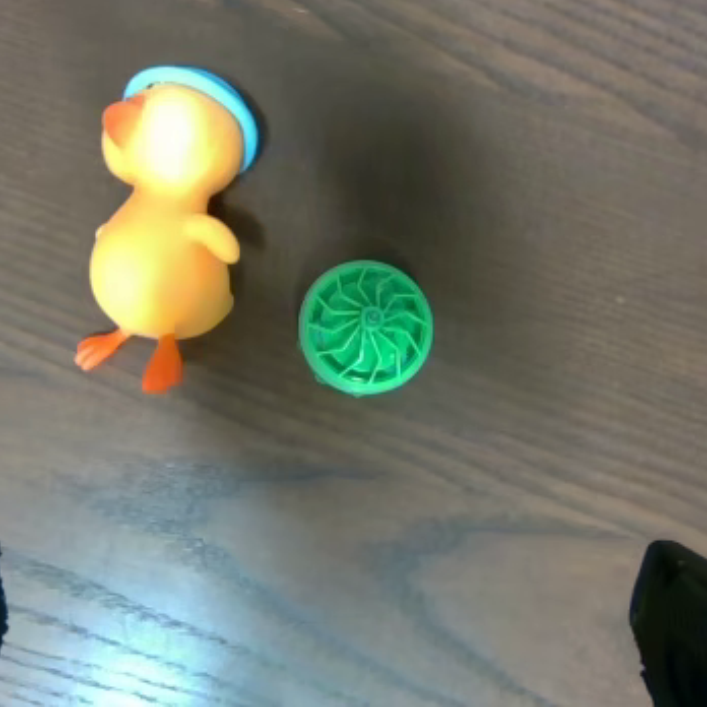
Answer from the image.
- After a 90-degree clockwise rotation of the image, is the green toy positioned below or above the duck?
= below
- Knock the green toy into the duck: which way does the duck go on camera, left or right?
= left
